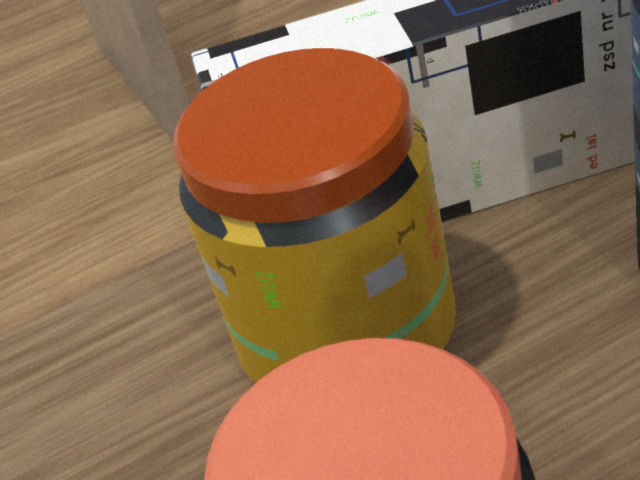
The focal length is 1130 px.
From the look of it, the spot at column 83, row 141 is 187 centimeters from the camera.
In this image, the depth of the jar at column 314, row 206 is roughly 33 centimeters.
In camera coordinates, the spot at column 289, row 123 has a depth of 35 centimeters.
